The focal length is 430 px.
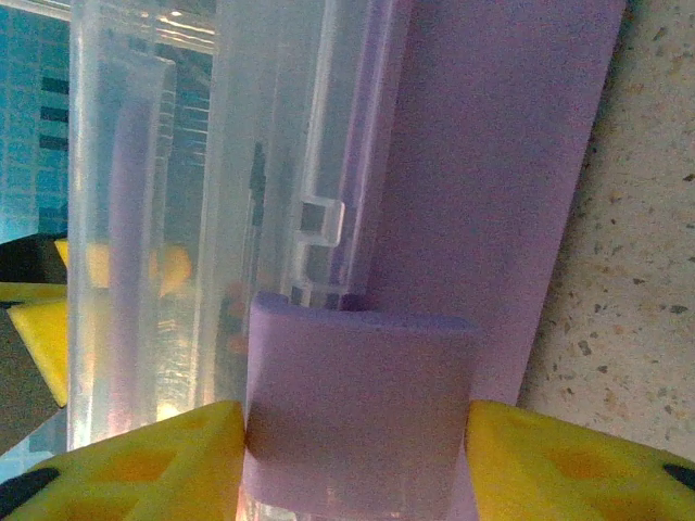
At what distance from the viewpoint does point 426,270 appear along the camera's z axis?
10.8 centimetres

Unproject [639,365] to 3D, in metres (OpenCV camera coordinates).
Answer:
(0.076, 0.026, 0.110)

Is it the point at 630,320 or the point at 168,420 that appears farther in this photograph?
the point at 630,320

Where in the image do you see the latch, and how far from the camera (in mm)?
(357, 403), 84 mm

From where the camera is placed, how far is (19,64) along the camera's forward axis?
615 mm

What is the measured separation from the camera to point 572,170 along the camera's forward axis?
11.8 cm

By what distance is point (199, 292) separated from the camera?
0.098m

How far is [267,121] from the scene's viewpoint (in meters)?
0.094

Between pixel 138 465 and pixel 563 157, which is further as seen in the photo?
pixel 563 157

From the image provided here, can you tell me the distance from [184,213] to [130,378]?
0.041 metres

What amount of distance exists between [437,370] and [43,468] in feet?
0.221

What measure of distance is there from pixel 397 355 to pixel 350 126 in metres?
0.049

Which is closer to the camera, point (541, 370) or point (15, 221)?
point (541, 370)

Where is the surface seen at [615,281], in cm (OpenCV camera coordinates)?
(7.4, 0.5, 11.7)

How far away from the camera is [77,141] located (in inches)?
3.43

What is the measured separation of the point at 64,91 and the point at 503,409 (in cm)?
77.9

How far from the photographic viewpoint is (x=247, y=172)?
0.095m

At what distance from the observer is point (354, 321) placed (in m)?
0.084
